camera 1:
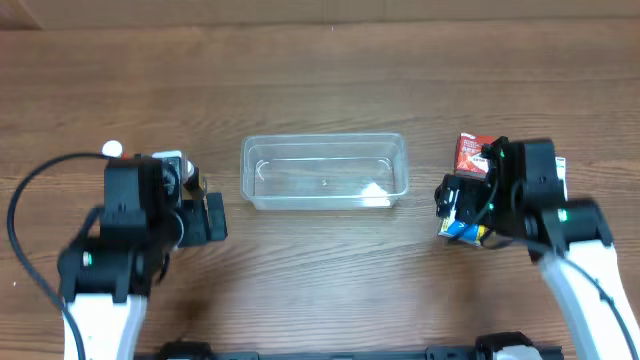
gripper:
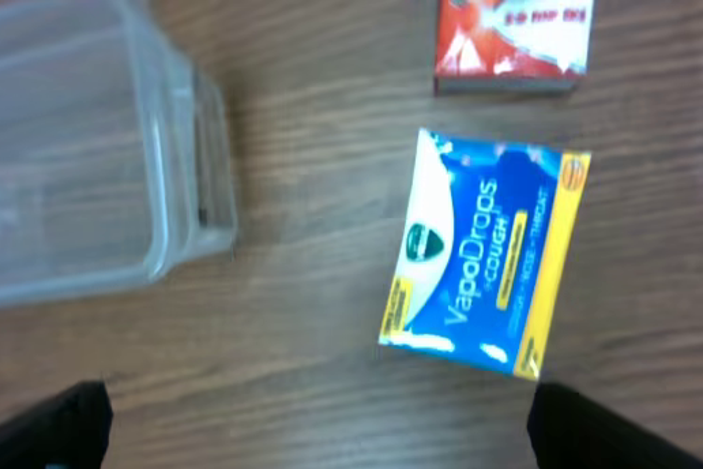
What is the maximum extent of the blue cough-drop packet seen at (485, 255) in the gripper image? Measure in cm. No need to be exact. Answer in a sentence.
The maximum extent of the blue cough-drop packet seen at (485, 255) in the gripper image is roughly 11 centimeters.
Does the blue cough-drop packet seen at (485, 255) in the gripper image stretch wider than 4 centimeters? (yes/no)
Yes
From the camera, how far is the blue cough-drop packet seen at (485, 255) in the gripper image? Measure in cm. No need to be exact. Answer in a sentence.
The camera's distance to the blue cough-drop packet seen at (485, 255) in the gripper image comes out to 22 centimeters.
